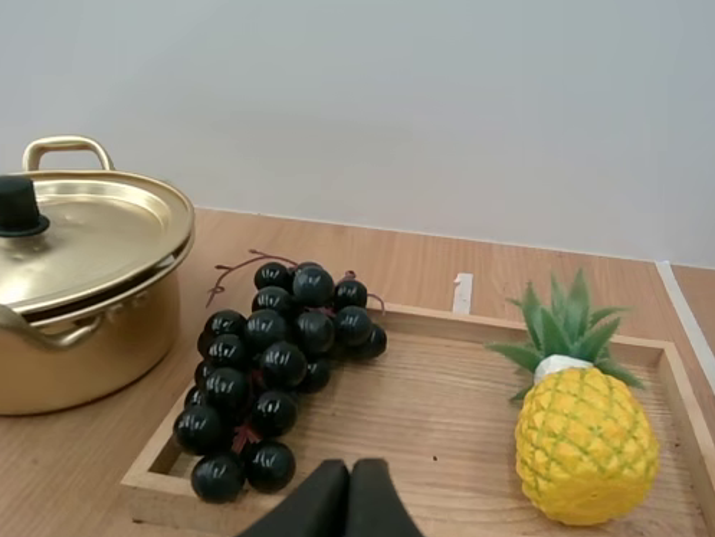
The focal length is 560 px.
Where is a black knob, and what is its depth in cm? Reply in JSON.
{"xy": [7, 195], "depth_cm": 27.2}
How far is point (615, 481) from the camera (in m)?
0.213
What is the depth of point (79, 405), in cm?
29.6
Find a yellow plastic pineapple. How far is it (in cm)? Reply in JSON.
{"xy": [587, 447], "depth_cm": 21.4}
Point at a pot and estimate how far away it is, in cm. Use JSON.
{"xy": [69, 256], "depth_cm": 27.6}
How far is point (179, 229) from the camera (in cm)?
30.4
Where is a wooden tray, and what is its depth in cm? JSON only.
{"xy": [427, 408], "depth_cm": 30.0}
